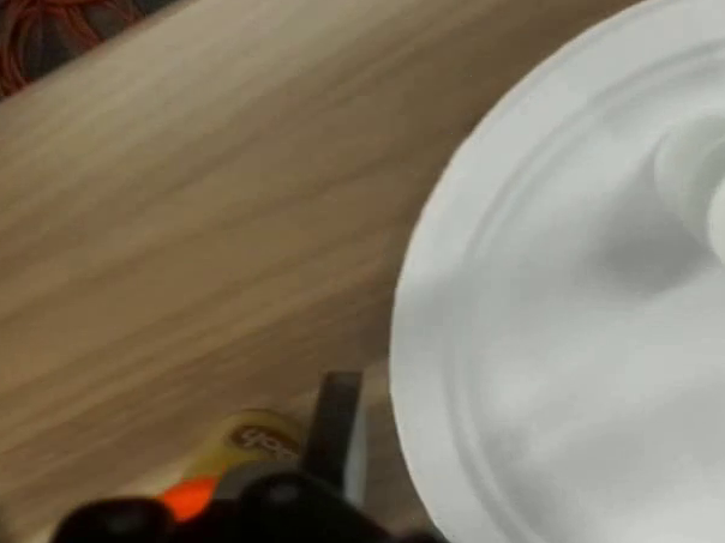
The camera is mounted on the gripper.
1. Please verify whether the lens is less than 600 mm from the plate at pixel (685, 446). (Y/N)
Y
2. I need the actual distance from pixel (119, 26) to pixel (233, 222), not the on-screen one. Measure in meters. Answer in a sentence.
Pixel (119, 26) and pixel (233, 222) are 1.160 m apart.
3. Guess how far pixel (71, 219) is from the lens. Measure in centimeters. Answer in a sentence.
The z-distance from the camera to pixel (71, 219) is 26.5 cm.
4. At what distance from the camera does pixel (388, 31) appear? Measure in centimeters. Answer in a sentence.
Pixel (388, 31) is at a depth of 23.8 cm.
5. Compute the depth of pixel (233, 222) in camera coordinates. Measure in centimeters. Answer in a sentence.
The camera is separated from pixel (233, 222) by 26.1 cm.
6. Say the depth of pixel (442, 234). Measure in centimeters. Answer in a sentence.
The camera is separated from pixel (442, 234) by 24.0 cm.
